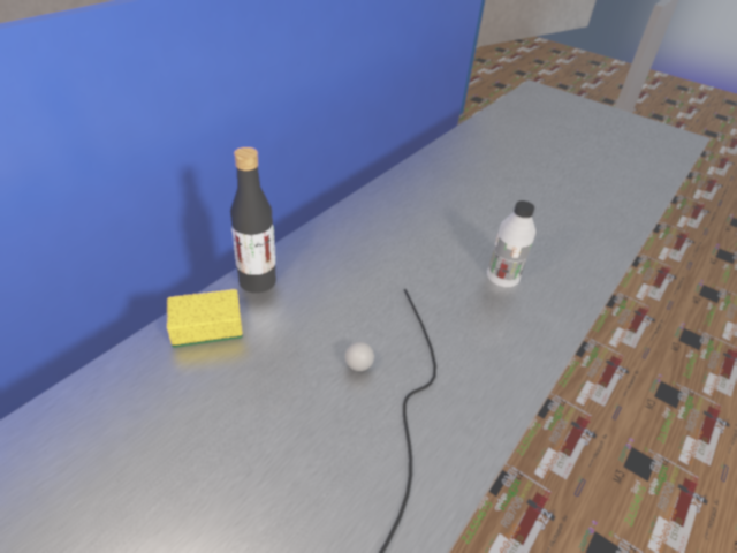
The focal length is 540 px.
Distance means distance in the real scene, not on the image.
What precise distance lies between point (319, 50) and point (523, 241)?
0.608 m

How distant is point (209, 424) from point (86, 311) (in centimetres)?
42.1

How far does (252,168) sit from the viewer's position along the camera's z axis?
72.5cm

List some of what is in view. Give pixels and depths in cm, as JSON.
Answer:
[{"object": "bottle", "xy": [252, 227], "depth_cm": 76.8}, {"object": "sponge", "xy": [204, 318], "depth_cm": 75.1}]

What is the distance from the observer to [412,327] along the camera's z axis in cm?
82.1

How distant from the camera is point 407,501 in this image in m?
0.614

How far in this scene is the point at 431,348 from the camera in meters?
0.786

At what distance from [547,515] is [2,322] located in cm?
142.6

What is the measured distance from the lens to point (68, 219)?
839 millimetres

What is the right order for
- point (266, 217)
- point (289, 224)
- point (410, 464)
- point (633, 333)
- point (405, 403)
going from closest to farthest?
point (410, 464) → point (405, 403) → point (266, 217) → point (289, 224) → point (633, 333)

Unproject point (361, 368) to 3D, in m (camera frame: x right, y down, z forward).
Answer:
(-0.010, 0.124, 0.733)

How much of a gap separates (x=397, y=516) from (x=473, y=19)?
1459mm

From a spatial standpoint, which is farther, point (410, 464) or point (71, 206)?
point (71, 206)

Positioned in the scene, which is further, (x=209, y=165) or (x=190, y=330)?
(x=209, y=165)

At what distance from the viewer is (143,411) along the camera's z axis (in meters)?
0.681

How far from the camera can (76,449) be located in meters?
0.637

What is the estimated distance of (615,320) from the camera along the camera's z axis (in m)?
2.156

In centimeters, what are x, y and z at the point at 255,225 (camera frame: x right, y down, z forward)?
(-16.1, -7.3, 76.6)
